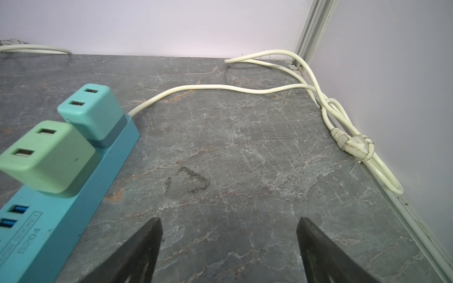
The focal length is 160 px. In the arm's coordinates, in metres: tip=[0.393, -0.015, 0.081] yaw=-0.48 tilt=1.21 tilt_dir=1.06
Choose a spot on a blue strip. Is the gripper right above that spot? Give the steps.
Blue strip: at (64, 200)
Going straight down, the gripper lands at: (222, 250)
Offset right in the image ≈ -0.130 m
Offset up in the image ≈ 0.026 m
Image right, in the arm's axes = (cos(yaw), sin(yaw)) = (cos(-0.48), sin(-0.48)) = (0.887, -0.462)
Image up, in the arm's axes = (-sin(yaw), cos(yaw)) = (0.462, 0.887)
Move = offset right × image right + offset up × image up = -0.130 × (0.887, -0.462) + 0.026 × (0.462, 0.887) = (-0.103, 0.083) m
Target = tip + move = (0.393, -0.015) + (-0.103, 0.083) = (0.290, 0.068) m
Length of the move = √((-0.103)² + 0.083²) = 0.132 m
Lined up (within 0.02 m)? 0.132 ≥ 0.02, so no
